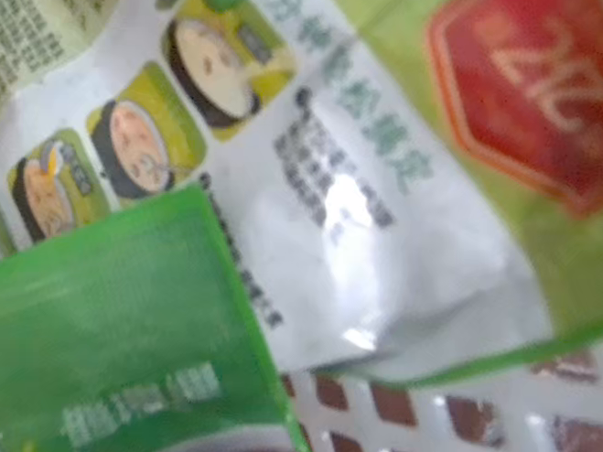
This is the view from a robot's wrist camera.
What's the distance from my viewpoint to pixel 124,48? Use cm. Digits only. 8.3
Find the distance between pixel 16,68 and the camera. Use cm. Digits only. 9.2
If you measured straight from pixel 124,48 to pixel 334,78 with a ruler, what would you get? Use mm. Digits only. 32
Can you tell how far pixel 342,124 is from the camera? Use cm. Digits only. 7.2
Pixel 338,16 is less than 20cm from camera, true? yes
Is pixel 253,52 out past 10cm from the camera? no
